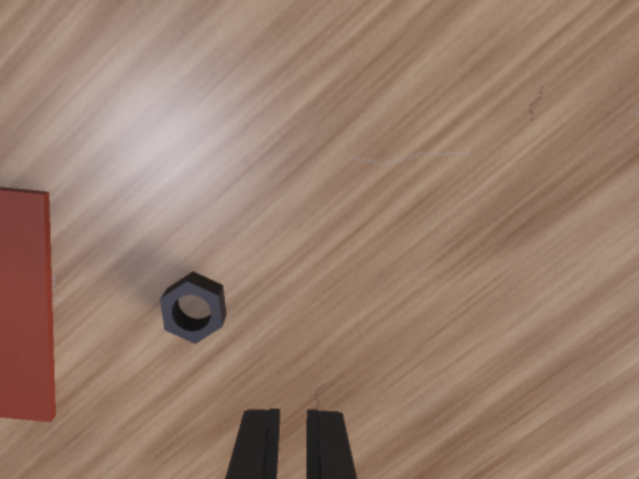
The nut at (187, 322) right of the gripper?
No
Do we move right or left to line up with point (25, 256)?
Left
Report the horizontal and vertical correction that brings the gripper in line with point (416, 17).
24 mm to the right, then 71 mm up
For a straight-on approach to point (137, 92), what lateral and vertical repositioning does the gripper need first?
32 mm to the left, then 57 mm up
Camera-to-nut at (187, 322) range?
Approximately 137 mm
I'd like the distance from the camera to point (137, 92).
Approximately 126 mm
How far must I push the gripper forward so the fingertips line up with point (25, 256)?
Approximately 29 mm
